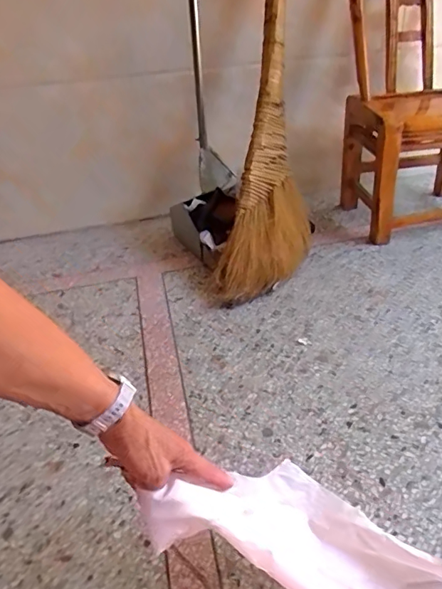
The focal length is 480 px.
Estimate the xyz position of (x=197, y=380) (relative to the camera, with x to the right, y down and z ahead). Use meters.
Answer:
(-0.043, 0.170, 0.930)

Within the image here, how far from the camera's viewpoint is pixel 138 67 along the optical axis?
4.278ft

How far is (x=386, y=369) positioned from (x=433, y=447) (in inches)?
7.54

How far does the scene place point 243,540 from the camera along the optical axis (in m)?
0.511

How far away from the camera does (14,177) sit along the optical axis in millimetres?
1369

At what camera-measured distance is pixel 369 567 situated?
0.569 m

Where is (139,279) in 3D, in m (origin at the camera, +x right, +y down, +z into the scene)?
(-0.199, -0.034, 1.241)

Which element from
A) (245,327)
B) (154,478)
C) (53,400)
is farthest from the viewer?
(245,327)

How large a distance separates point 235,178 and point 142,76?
1.139 feet

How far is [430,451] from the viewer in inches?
28.26

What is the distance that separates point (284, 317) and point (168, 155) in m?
0.629

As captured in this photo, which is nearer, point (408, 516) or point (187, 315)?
point (408, 516)

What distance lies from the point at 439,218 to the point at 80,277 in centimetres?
96.5

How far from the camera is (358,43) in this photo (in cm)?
122.8

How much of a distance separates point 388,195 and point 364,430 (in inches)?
26.36

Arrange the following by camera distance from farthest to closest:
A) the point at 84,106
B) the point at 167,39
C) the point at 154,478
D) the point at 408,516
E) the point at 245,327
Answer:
the point at 84,106, the point at 167,39, the point at 245,327, the point at 408,516, the point at 154,478

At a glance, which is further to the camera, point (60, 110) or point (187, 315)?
point (60, 110)

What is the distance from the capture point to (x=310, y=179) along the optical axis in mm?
1523

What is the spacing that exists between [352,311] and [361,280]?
0.427ft

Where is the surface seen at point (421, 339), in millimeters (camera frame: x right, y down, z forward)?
(414, 94, 936)

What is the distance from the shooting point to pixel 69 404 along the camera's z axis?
0.445 metres

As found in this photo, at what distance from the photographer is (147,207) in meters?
1.494
